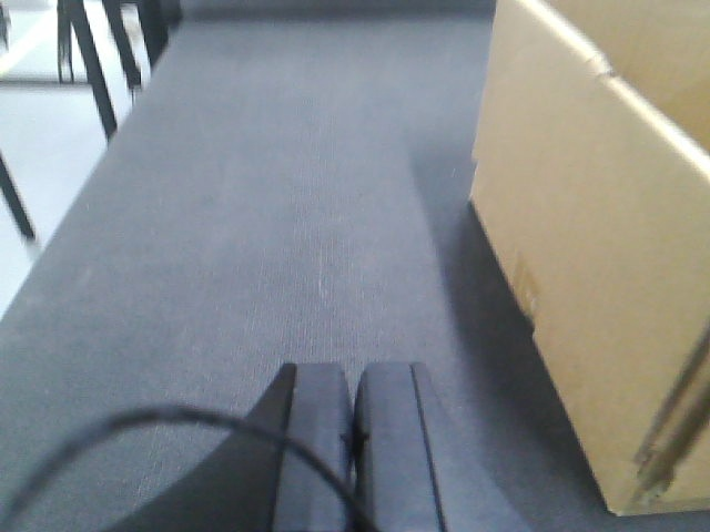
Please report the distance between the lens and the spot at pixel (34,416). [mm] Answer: 346 millimeters
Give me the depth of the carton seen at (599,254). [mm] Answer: 291 millimeters
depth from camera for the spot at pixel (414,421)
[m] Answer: 0.085 meters
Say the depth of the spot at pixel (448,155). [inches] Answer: 23.7 inches
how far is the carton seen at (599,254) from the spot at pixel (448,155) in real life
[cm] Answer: 32.7 centimeters
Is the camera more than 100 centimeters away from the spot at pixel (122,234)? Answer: no
